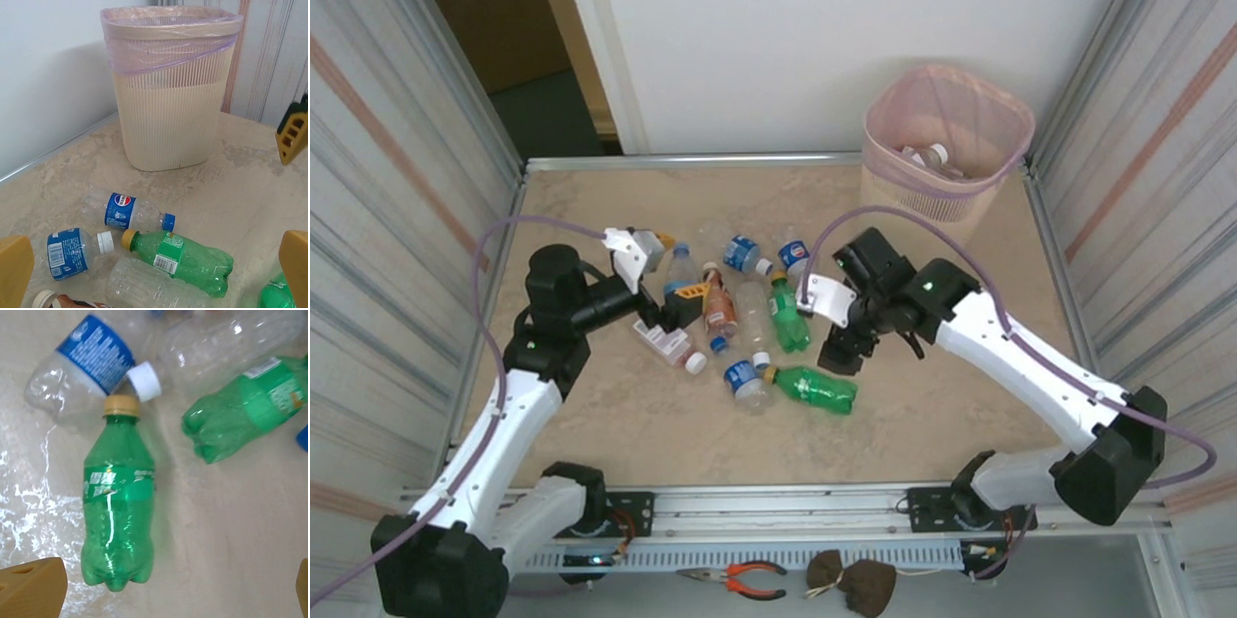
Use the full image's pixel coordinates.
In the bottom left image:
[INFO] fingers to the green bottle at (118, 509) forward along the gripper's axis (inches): 4.2
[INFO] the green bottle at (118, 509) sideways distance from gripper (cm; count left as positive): 5.0
